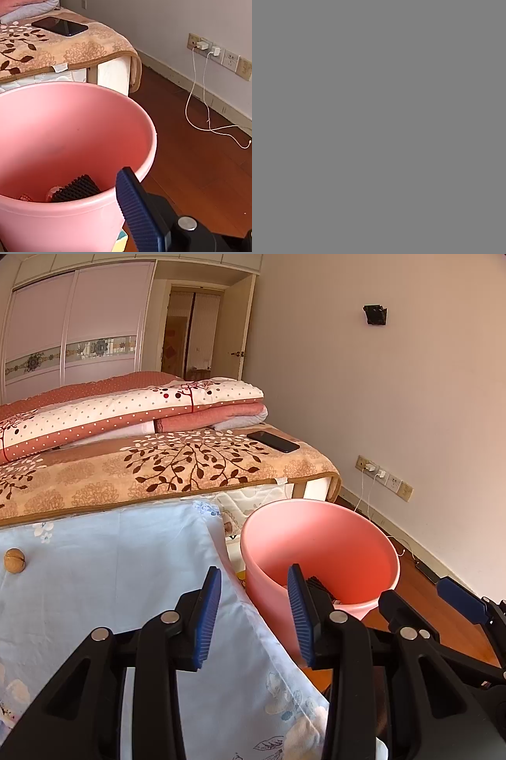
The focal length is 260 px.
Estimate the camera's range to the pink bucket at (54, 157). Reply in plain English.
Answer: It's 41.3 cm away.
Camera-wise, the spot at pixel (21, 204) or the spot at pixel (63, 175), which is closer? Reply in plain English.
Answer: I'd say the spot at pixel (21, 204).
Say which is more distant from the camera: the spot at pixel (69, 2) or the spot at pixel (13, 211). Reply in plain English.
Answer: I'd go with the spot at pixel (69, 2).
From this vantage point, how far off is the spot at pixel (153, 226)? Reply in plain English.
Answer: Maybe 8.5 cm.
